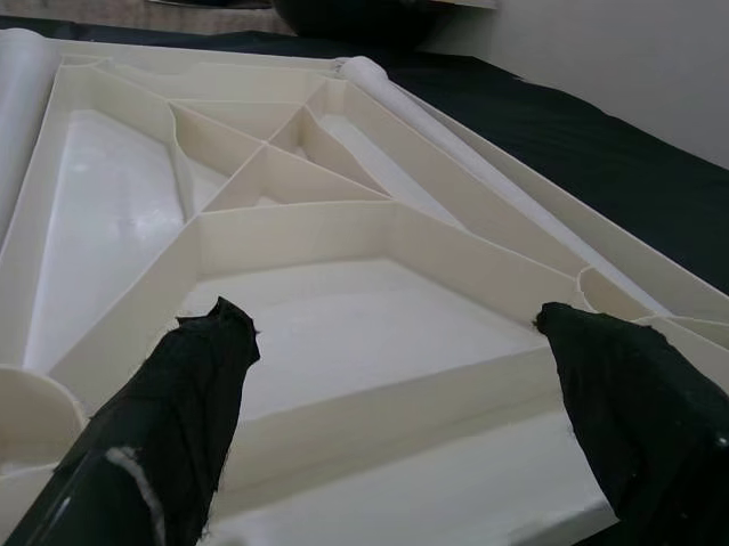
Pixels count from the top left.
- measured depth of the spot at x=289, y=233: 229 millimeters
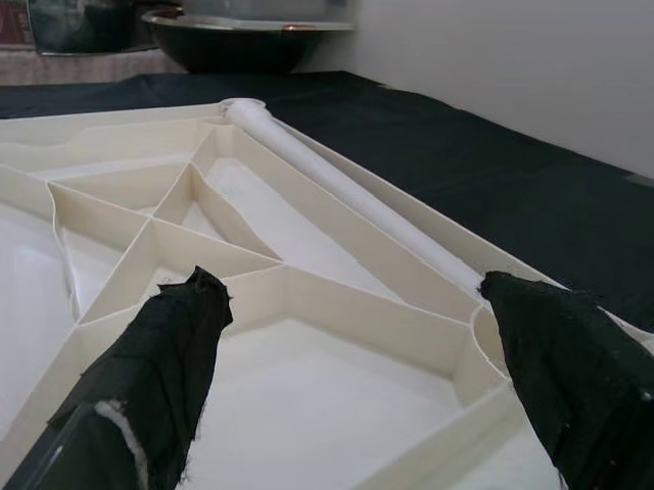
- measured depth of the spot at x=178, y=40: 796 millimeters
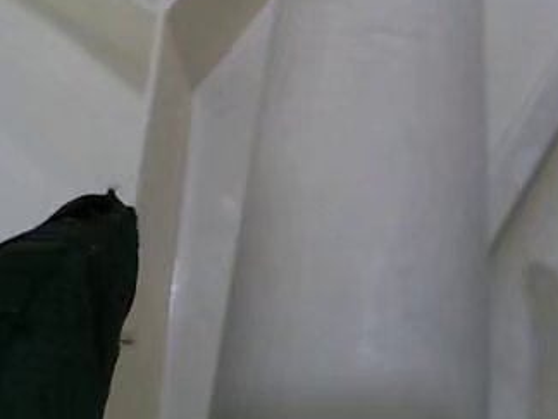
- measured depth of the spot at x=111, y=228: 99 millimeters
